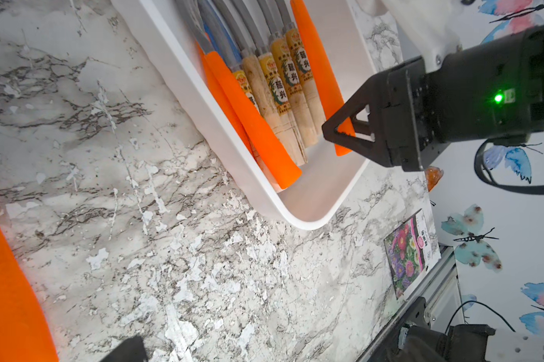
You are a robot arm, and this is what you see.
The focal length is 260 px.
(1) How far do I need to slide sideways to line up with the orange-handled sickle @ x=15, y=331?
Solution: left 161 mm
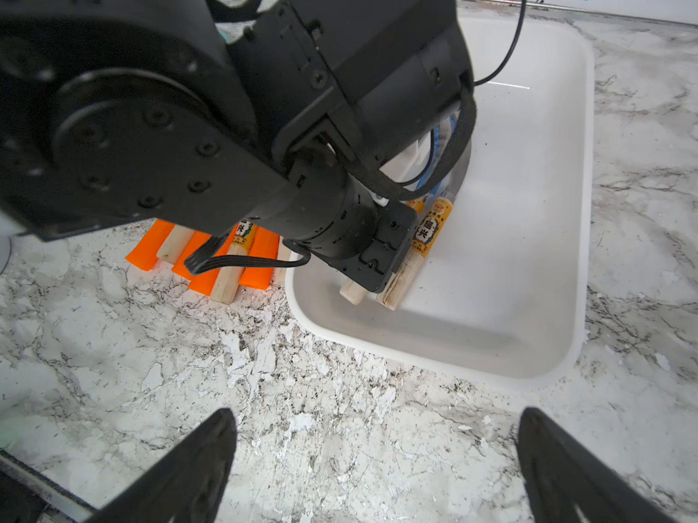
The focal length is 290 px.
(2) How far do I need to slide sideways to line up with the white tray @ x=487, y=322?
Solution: right 119 mm
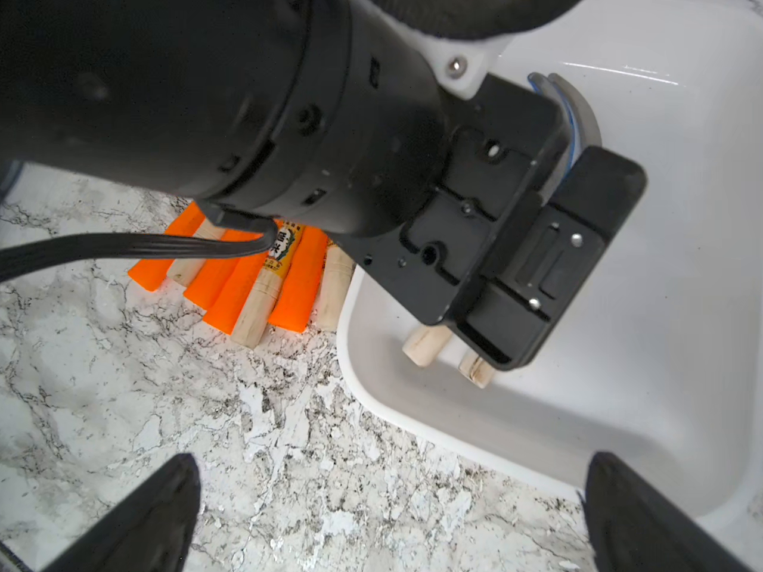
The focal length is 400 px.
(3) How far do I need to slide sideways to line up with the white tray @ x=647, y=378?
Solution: right 193 mm
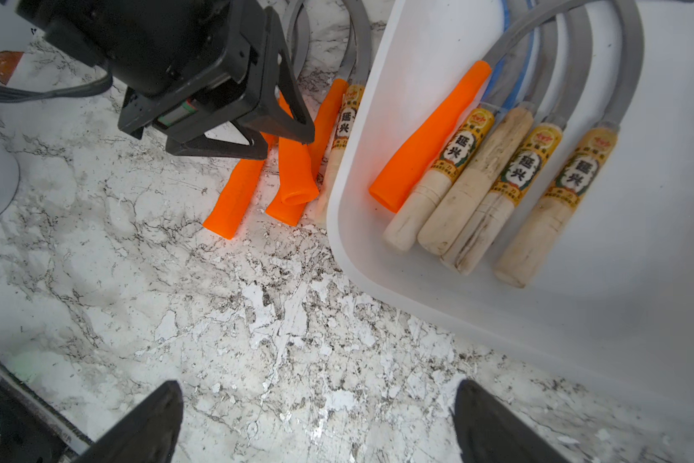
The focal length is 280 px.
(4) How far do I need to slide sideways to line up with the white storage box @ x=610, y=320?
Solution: right 214 mm
